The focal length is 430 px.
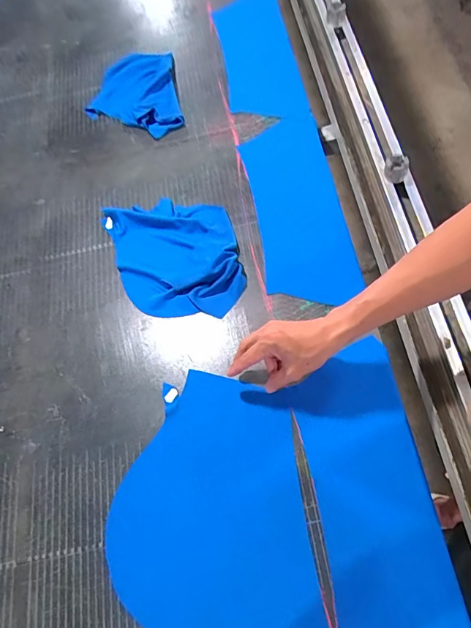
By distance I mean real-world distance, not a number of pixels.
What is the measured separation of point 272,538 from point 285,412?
6.64 inches

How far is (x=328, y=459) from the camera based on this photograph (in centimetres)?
55.3

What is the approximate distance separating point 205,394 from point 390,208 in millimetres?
427

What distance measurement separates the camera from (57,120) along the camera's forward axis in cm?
100.1

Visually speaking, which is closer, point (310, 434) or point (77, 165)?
point (310, 434)

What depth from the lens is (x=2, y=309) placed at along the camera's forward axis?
2.516 feet

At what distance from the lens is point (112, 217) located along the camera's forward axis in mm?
822

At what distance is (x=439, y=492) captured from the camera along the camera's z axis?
110.3cm

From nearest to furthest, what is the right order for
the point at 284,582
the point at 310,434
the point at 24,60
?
the point at 284,582, the point at 310,434, the point at 24,60

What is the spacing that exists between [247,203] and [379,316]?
379 mm

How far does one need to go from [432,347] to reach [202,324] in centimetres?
35.1

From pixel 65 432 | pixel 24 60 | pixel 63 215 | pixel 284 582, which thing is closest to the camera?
pixel 284 582

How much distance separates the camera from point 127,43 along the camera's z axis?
3.634 feet

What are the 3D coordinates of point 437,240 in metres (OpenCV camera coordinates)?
(0.233, -0.079, 0.491)

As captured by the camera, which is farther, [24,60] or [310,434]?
[24,60]

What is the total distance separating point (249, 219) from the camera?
792mm

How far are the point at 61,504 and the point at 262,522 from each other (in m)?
0.278

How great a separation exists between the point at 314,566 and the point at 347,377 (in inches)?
10.10

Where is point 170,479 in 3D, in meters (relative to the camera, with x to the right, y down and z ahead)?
(-0.087, 0.232, 0.574)

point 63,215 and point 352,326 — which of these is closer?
point 352,326

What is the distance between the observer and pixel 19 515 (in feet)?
1.913

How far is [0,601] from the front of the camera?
52.6 centimetres

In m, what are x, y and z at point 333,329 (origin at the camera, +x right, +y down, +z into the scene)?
(0.126, 0.025, 0.538)
